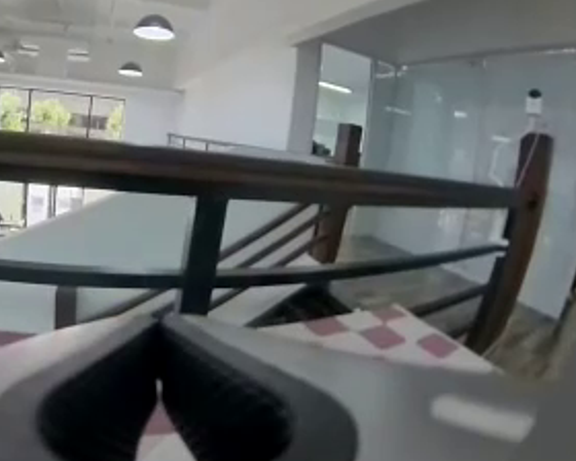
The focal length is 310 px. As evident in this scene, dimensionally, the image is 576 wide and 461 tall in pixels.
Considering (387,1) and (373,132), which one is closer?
(387,1)

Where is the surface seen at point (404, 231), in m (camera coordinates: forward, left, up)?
(4.132, -1.426, -0.036)

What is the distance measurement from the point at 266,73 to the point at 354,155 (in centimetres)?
173.6

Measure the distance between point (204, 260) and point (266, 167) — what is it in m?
0.20

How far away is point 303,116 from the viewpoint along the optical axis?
3.42m

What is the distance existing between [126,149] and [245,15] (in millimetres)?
3844

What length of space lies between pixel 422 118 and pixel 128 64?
4152 millimetres

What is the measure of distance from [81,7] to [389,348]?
5.19m

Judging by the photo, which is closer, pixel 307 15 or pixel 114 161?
pixel 114 161

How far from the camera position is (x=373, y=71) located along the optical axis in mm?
3886

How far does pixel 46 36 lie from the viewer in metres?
3.17

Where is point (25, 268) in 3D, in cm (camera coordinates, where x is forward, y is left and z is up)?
(37.6, 39.5, -8.2)

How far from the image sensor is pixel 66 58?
136.47 inches

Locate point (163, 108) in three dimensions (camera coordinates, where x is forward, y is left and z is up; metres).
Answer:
(4.415, 1.867, 1.937)

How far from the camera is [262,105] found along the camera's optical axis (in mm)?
3626

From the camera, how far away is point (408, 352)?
597 mm

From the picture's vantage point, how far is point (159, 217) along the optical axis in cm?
182.2

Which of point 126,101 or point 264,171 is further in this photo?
point 126,101

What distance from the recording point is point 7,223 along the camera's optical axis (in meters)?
3.66

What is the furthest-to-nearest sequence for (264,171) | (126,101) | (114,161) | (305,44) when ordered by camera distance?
(126,101) > (305,44) > (264,171) > (114,161)

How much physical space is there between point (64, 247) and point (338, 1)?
2.72 m

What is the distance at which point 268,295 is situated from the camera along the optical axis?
8.284ft

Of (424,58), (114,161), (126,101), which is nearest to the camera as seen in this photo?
(114,161)
